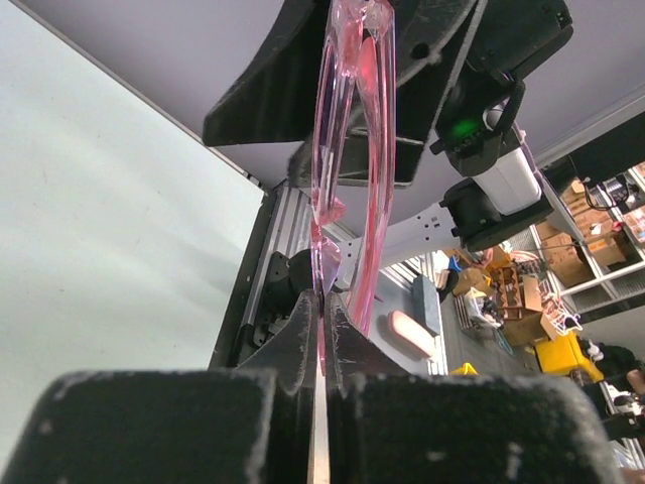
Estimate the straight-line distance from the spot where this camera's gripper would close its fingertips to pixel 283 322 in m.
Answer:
0.546

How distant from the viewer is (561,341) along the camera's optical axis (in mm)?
3961

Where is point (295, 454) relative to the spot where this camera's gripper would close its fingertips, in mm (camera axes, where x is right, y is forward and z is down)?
(-3, -92, 13)

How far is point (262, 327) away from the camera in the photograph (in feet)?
2.106

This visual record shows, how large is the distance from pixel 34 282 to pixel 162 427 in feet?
1.729

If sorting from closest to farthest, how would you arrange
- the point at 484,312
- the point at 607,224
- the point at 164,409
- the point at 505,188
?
the point at 164,409 → the point at 505,188 → the point at 484,312 → the point at 607,224

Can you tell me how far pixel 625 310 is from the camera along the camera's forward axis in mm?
3960

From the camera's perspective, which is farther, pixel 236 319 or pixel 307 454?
pixel 236 319

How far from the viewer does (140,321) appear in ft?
1.688

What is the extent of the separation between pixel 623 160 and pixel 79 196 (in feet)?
3.414

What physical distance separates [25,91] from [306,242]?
52.8 cm

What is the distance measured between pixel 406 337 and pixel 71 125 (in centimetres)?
75.3

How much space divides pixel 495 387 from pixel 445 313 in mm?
3261

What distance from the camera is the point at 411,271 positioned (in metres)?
1.131

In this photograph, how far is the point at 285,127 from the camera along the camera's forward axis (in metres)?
0.190

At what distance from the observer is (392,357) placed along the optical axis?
2.850 ft

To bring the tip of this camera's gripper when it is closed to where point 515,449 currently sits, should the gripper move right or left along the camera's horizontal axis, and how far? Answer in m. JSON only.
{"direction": "right", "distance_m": 0.016}

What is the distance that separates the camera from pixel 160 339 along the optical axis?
523 millimetres

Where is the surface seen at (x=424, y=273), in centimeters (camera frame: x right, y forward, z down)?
(29.7, 118.3, 8.6)

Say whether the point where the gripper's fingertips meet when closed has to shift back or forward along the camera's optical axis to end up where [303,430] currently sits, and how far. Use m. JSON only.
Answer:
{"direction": "back", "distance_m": 0.097}

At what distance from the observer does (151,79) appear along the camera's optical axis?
74.0cm

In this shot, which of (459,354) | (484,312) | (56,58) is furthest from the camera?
(484,312)

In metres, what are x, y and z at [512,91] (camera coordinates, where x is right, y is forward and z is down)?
(0.136, 0.286, -0.112)

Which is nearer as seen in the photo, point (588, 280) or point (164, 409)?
point (164, 409)

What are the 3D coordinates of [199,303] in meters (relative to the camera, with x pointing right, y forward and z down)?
(-0.191, 0.591, 0.087)

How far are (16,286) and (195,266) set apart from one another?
230 mm

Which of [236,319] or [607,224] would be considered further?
[607,224]
